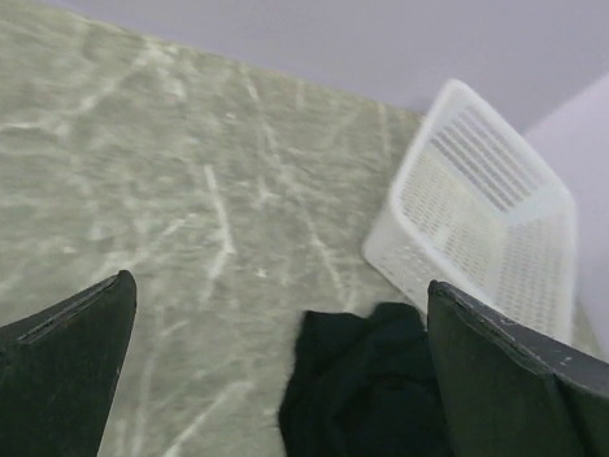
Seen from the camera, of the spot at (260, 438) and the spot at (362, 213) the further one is the spot at (362, 213).
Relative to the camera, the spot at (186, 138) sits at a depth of 20.8 inches.
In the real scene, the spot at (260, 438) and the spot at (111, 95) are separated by 13.9 inches, point to point.
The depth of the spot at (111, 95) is 19.7 inches.
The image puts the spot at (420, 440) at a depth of 16.6 inches.
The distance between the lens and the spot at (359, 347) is 17.5 inches.
